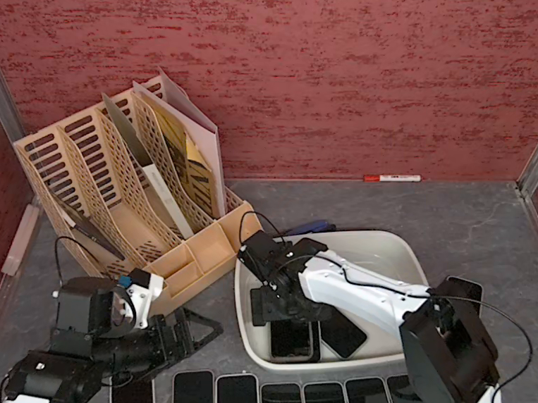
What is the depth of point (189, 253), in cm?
99.7
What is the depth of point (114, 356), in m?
0.64
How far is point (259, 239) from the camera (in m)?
0.81
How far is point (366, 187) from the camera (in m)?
1.23
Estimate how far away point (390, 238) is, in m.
1.04
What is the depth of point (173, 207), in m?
0.94
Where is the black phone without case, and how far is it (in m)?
(338, 335), 0.971 m
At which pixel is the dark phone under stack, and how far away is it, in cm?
(299, 339), 94.1 cm
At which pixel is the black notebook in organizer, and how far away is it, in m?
(85, 223), 1.124 m
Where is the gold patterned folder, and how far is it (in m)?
(197, 130), 0.902 m
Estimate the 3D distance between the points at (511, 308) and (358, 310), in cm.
54.4
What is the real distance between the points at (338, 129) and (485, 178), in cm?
40.6
